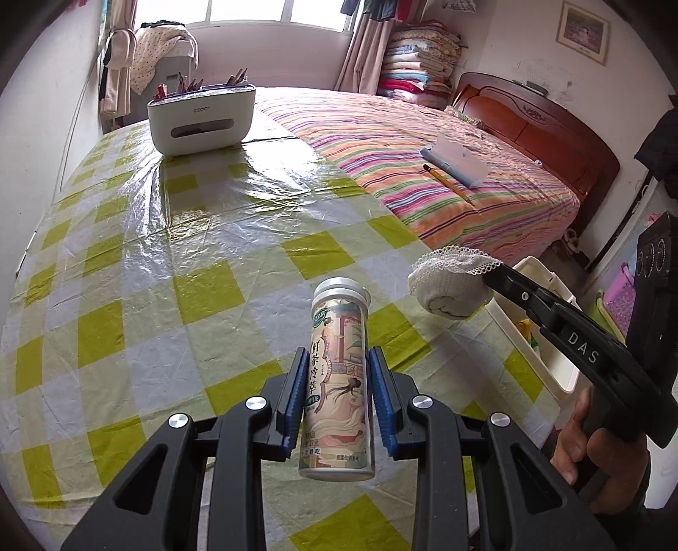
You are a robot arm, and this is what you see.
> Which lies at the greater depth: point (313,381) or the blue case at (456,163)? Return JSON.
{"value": "blue case at (456,163)"}
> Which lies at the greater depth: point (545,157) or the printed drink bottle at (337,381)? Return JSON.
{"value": "point (545,157)"}
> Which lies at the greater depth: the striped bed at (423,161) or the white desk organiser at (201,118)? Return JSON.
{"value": "striped bed"}
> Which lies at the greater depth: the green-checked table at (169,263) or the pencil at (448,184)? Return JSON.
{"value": "pencil"}
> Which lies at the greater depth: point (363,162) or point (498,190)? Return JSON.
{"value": "point (498,190)"}
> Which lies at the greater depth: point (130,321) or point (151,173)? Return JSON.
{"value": "point (151,173)"}
